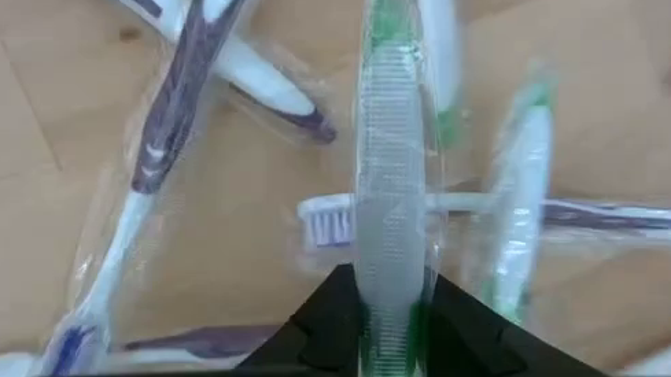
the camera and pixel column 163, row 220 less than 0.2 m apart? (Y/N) Y
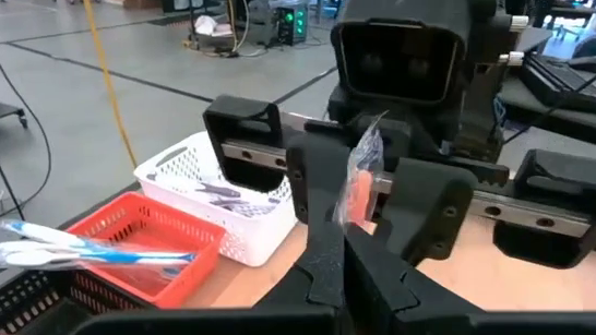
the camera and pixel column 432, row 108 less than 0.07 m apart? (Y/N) N
